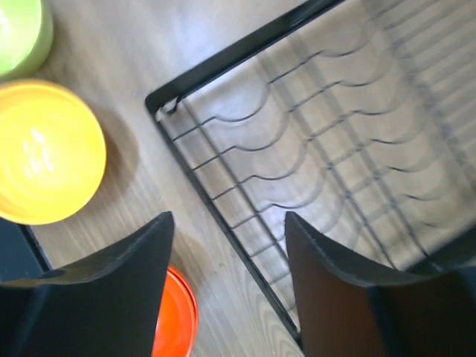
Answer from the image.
Is the lime green bowl at pixel (x=25, y=18) close enough for the gripper's fingertips, given they can travel 200 millimeters at most? Yes or no? -> No
Assuming the gripper does not move, does the rack at pixel (x=331, y=117) need to slide leftward to line up with it? Yes or no? -> Yes
Considering only the image's vertical axis, to reach the lime green bowl at pixel (x=25, y=18), which way does the rack at pixel (x=331, y=117) need to move? -> Up
